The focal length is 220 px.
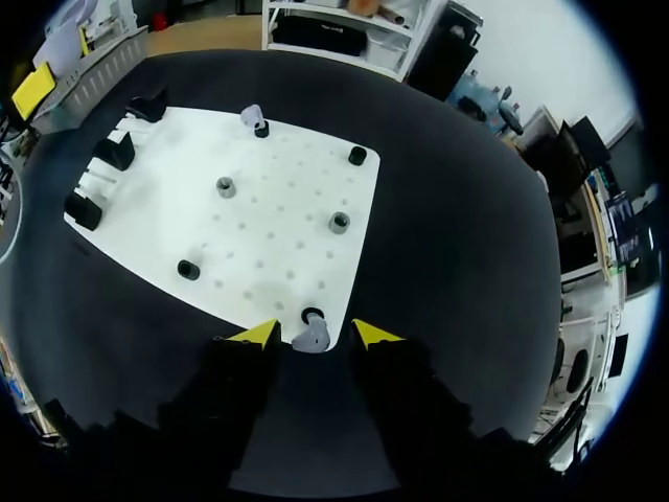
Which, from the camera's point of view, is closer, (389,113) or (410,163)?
(410,163)

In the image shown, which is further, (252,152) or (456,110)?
(456,110)

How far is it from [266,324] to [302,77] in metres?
0.260

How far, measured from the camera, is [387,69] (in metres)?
1.336

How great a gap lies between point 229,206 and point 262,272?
0.169 feet

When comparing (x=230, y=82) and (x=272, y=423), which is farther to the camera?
(x=230, y=82)

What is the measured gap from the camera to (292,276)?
134mm

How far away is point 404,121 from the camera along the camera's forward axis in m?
0.208

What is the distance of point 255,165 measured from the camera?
0.153 metres

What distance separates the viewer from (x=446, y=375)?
0.436 ft

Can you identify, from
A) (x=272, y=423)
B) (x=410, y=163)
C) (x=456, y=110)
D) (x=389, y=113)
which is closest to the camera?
(x=272, y=423)

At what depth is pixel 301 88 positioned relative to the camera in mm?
201

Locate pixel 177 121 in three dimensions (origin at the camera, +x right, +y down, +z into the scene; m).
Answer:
(-0.141, -0.118, 0.157)

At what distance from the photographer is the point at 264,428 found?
0.346 ft

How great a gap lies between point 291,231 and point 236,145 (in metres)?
0.087

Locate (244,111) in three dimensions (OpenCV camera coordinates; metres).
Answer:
(-0.055, -0.093, 0.129)

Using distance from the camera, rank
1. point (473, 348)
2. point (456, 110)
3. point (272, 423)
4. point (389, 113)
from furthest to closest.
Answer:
point (456, 110)
point (389, 113)
point (473, 348)
point (272, 423)

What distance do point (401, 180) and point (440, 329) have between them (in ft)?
0.421

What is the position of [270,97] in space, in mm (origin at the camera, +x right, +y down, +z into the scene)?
(-54, -151, 189)

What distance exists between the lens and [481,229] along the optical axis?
0.593ft

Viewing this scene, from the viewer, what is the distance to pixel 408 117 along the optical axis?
213mm

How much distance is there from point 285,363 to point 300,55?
1.181 ft

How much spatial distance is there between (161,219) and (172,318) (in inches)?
2.79
